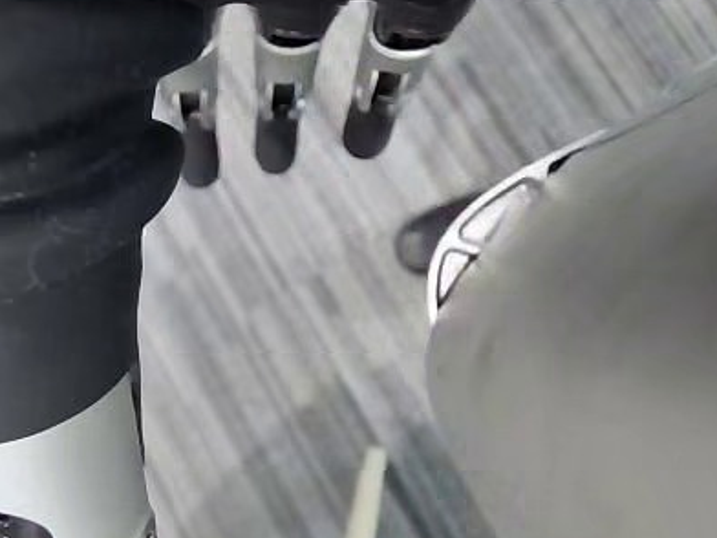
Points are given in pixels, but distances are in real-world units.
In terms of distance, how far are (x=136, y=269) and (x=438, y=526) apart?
0.611 m

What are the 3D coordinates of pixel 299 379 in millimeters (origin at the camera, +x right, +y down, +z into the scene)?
(-68, 123, 624)

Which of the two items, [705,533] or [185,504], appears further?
[185,504]

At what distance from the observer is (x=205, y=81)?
0.458ft

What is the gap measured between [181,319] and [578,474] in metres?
0.564

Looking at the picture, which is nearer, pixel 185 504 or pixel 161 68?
pixel 161 68

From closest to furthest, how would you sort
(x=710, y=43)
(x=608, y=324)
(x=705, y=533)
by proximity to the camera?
1. (x=705, y=533)
2. (x=608, y=324)
3. (x=710, y=43)

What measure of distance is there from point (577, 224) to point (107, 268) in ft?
0.450

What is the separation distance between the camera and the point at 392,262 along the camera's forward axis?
1.941ft

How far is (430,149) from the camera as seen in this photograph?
0.573m

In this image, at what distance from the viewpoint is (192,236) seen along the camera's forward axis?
2.052 feet

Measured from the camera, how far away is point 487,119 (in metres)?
0.563

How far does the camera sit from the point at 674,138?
0.525ft

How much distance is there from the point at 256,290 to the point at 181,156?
55.7cm

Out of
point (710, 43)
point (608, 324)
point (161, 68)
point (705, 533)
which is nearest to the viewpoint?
point (161, 68)

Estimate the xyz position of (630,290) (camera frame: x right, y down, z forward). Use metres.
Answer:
(0.065, 0.005, 0.147)

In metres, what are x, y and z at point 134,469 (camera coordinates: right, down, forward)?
(-0.034, 0.030, 0.082)

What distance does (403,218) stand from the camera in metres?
0.585

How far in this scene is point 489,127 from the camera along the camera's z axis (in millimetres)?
563

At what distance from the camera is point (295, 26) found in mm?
101

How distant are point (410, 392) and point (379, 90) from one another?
46.7 centimetres

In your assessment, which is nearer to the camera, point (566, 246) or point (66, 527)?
point (66, 527)
